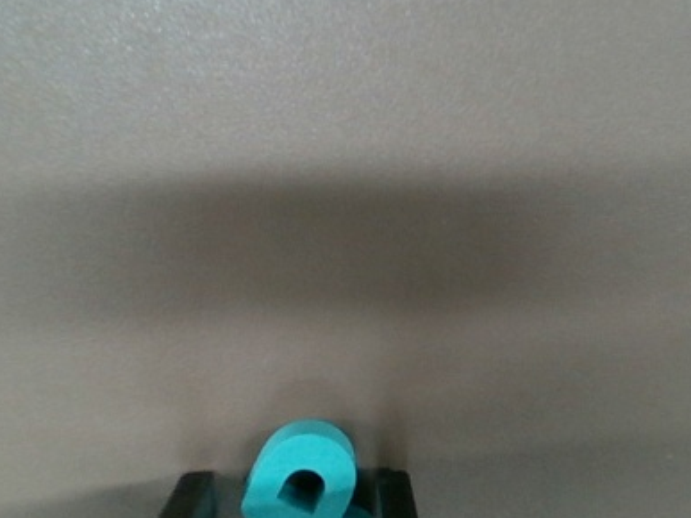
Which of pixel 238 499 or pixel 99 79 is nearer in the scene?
pixel 99 79

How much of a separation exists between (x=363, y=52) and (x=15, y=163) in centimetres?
7.3

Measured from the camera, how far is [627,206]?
0.483 ft

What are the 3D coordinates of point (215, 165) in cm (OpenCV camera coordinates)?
(-2.6, -1.9, 14.0)

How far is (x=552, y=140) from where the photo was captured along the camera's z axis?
143 millimetres

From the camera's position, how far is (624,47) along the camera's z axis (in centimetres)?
14.0

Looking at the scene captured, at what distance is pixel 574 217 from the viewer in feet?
0.482

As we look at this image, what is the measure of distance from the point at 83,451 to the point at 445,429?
8.0 cm

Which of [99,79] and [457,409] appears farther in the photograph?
[457,409]

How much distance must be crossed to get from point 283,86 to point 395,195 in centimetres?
3.2

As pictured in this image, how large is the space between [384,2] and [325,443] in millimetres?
91

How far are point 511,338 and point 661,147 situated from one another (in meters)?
0.051

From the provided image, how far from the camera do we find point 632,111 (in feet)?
0.468

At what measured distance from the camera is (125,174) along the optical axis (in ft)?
0.455

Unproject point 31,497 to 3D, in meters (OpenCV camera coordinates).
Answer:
(-0.070, 0.053, 0.153)

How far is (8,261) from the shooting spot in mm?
141

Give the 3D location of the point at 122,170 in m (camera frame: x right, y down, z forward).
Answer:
(-0.045, -0.018, 0.139)

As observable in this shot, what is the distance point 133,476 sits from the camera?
6.04 inches

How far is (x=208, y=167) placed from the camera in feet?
0.458
